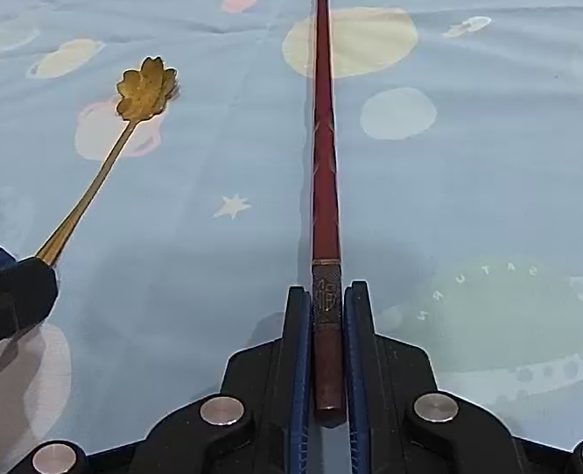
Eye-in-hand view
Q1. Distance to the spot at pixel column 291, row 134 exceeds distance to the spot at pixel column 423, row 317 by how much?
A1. I'd say 1.9 inches.

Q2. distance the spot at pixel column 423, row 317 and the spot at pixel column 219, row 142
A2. That's roughly 3.7 inches.

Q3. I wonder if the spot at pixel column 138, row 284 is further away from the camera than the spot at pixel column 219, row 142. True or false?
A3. false

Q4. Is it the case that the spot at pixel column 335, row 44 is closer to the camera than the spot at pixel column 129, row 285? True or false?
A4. false

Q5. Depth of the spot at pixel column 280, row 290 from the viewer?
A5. Around 5.5 inches.

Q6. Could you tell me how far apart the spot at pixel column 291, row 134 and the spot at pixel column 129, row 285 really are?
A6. Estimated: 2.8 inches.

